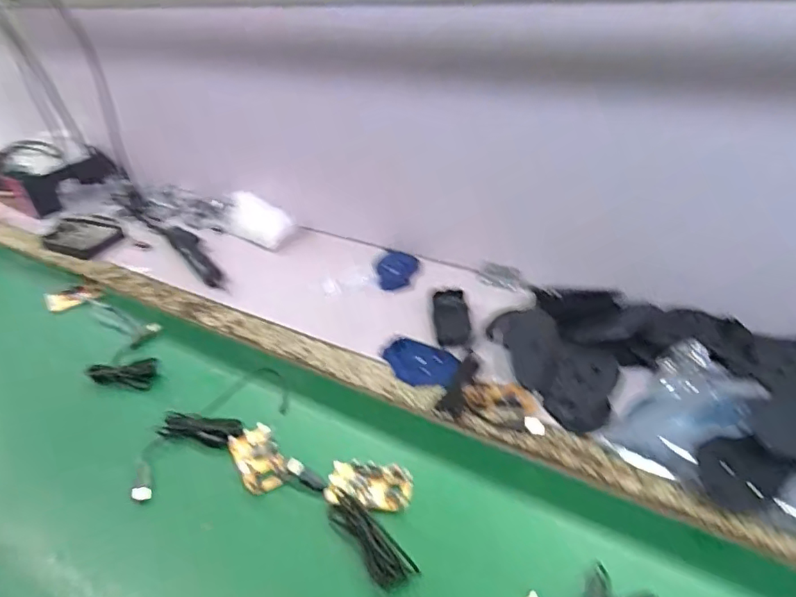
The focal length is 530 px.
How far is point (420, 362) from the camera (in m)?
0.66
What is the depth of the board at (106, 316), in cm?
77.7
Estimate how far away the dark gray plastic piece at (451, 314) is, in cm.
71.4
